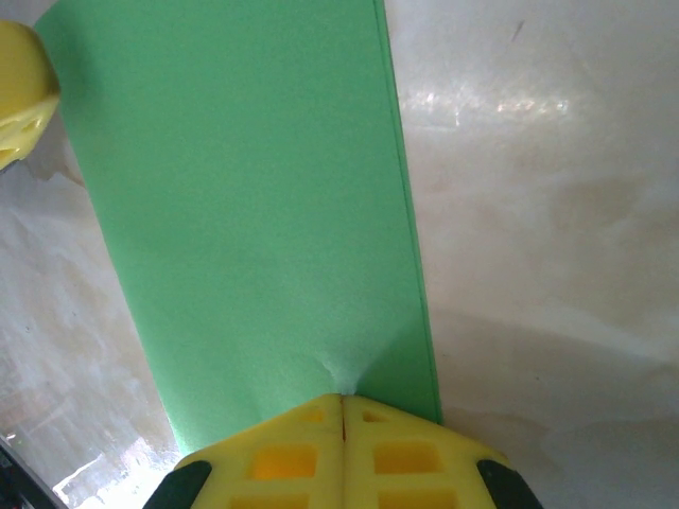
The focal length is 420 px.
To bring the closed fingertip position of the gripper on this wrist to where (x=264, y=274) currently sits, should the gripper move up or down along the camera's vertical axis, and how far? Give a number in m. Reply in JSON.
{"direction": "up", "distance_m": 0.032}

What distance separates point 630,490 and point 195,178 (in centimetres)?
10.0

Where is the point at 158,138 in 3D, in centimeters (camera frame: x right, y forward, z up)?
(-4.3, 9.8, 2.9)

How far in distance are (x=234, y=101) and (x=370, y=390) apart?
64 mm

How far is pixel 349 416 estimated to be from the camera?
7.9 cm

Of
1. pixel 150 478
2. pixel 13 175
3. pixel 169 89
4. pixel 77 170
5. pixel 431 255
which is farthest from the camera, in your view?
pixel 150 478

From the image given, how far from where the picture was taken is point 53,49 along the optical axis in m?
0.11

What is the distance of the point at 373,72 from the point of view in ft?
0.21

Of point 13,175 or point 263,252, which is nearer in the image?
point 263,252

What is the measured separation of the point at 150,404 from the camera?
156 mm

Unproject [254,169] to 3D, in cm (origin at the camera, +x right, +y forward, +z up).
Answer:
(-1.7, 8.4, 1.8)

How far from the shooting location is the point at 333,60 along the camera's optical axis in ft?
0.22

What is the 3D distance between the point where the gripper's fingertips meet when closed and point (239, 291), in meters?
0.04

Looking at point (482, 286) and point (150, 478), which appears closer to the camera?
point (482, 286)

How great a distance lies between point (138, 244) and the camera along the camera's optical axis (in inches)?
4.74

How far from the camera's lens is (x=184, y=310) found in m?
0.12

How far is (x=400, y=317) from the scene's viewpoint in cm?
7.6

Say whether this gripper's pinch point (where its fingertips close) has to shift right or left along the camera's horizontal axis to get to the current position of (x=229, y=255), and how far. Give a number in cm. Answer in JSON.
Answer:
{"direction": "left", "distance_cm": 2.6}

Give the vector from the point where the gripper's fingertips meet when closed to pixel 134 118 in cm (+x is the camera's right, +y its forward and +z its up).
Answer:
(-5.1, 0.8, 7.0)

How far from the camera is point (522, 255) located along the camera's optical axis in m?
0.06

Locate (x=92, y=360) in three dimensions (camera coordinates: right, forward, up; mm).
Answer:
(-104, 175, -43)

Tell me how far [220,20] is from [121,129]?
46mm

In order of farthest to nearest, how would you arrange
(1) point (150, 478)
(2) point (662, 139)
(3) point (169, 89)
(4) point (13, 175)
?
(1) point (150, 478)
(4) point (13, 175)
(3) point (169, 89)
(2) point (662, 139)

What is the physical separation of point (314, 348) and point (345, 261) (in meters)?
0.02

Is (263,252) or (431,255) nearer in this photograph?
(431,255)

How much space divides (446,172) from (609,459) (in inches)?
1.99

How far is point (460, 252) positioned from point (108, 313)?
0.437ft
